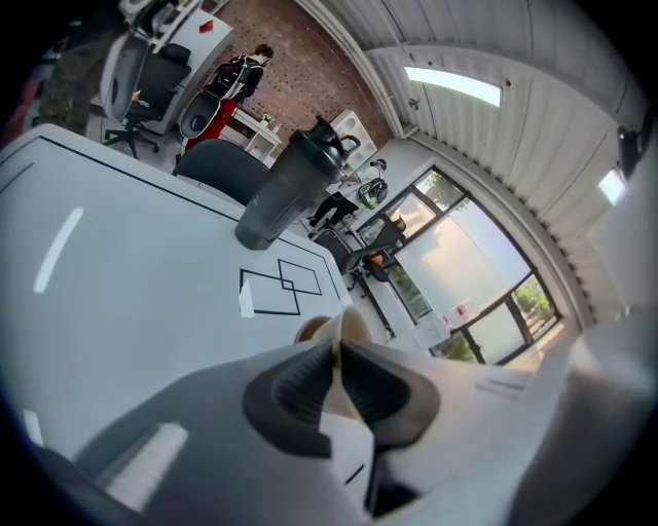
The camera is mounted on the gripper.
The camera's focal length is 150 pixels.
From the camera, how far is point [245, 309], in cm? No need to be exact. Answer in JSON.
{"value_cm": 18}
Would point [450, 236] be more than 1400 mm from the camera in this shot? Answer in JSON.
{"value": true}
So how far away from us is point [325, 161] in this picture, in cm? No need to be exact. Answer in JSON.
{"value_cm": 17}
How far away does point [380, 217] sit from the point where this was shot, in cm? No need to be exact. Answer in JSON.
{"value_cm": 309}
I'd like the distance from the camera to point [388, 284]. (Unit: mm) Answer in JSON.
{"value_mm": 2598}
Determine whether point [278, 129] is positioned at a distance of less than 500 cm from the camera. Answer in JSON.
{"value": true}
